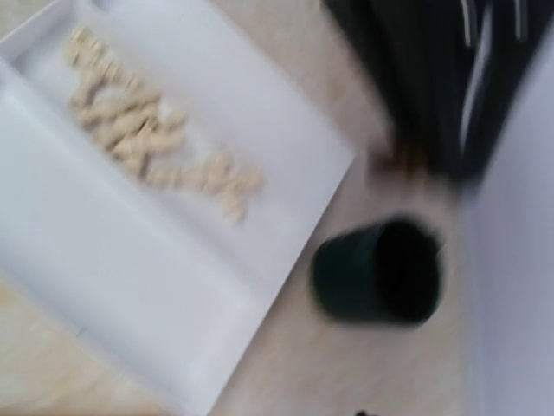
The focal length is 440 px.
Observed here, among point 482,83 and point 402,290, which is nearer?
point 482,83

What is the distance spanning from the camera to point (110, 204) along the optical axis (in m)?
0.309

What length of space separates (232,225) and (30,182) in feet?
0.517

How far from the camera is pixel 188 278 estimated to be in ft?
1.078

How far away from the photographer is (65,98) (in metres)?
0.303

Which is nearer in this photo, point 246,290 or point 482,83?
point 482,83

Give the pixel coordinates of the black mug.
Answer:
(380, 274)

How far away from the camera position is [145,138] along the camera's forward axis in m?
0.313

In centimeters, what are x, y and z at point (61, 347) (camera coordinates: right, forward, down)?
(-14.2, 27.2, 9.3)

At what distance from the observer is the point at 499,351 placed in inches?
19.79

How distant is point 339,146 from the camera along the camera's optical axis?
1.456 feet

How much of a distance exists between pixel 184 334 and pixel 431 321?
286 millimetres

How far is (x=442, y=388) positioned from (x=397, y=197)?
223 millimetres

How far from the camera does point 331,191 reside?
1.279ft

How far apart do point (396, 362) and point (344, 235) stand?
0.519ft

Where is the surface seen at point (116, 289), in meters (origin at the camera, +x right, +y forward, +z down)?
(-0.110, 0.298, 0.057)

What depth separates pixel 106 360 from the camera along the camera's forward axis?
28.3 cm

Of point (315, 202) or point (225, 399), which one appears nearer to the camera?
point (225, 399)
